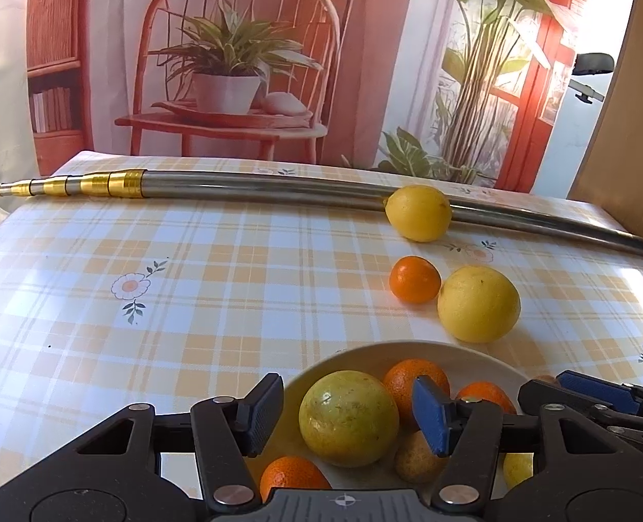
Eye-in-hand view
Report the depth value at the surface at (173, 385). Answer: 20.5 cm
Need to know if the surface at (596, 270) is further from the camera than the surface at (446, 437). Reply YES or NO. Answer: YES
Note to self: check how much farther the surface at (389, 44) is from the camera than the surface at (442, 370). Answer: 44.1 cm
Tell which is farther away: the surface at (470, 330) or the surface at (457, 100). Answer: the surface at (457, 100)
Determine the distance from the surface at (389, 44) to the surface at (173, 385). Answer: 70.6 cm
